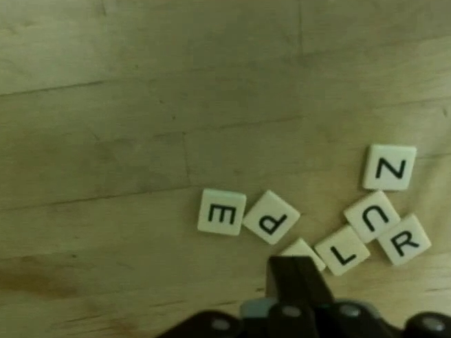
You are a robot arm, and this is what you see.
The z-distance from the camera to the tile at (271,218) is 219 mm.
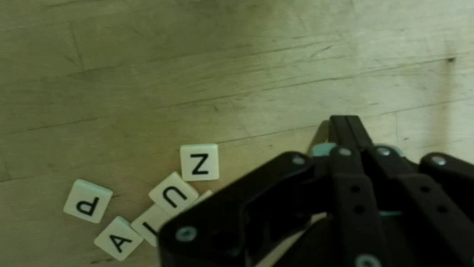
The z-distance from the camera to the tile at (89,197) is 169 mm.
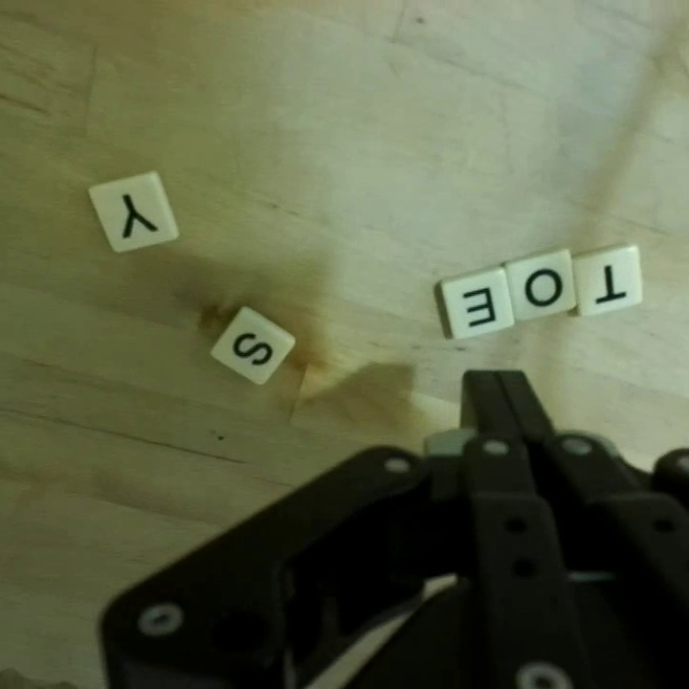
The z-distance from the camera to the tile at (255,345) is 208 mm.
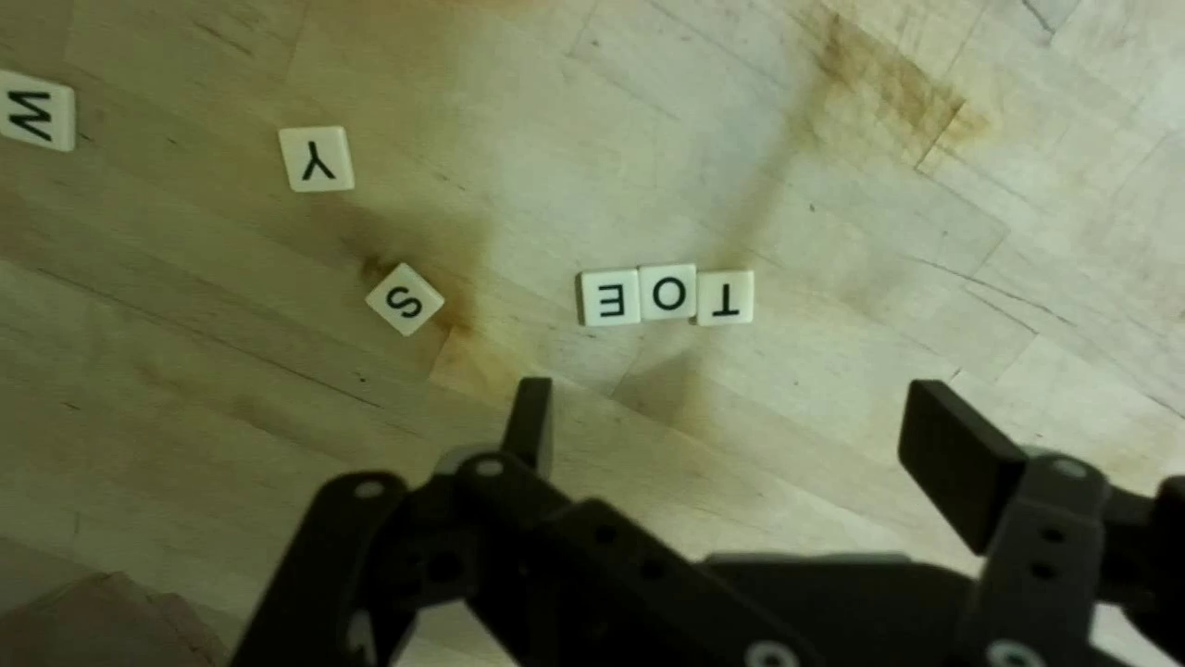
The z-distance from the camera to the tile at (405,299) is 221 mm.
